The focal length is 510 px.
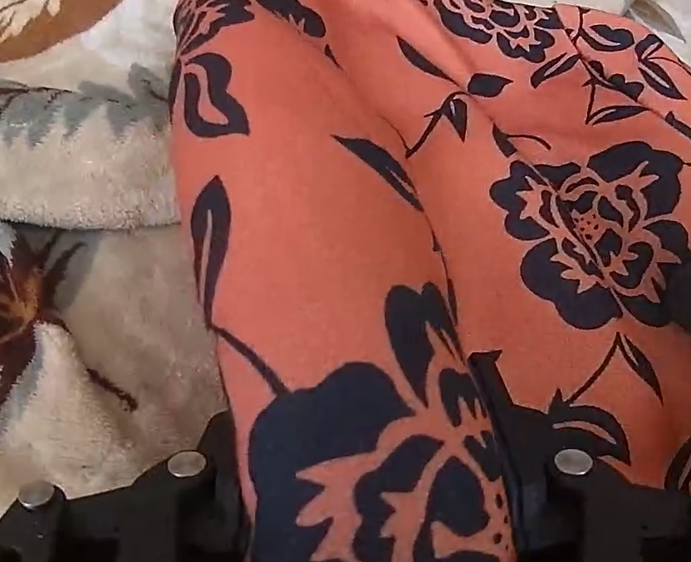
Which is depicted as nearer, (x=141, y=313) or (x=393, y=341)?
(x=393, y=341)

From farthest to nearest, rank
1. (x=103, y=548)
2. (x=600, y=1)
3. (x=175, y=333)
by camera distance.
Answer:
1. (x=600, y=1)
2. (x=175, y=333)
3. (x=103, y=548)

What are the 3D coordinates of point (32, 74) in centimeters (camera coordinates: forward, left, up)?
(19.3, 15.0, 9.3)

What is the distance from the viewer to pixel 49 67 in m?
0.196

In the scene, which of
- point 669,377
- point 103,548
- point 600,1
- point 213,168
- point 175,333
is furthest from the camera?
point 600,1

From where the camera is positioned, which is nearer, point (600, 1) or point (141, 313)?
point (141, 313)

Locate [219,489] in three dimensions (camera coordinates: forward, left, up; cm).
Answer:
(7.9, 2.1, -3.5)

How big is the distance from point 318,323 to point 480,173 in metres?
0.088

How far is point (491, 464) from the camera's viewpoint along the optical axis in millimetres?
78

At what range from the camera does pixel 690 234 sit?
0.427 ft

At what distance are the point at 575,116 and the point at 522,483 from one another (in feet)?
0.483

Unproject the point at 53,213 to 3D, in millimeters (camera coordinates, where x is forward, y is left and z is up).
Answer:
(154, 101, 21)

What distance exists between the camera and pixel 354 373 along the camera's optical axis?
78 millimetres

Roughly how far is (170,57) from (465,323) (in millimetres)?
183

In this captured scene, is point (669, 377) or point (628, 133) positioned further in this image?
point (628, 133)

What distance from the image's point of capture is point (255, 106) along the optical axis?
0.328ft

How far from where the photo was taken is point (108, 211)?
0.531ft

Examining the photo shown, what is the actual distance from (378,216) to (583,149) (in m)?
0.110

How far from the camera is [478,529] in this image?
0.230 ft

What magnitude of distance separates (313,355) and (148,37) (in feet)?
0.691

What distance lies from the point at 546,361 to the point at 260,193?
0.274 ft

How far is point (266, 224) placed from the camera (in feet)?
0.291

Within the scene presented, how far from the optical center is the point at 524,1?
0.300 metres
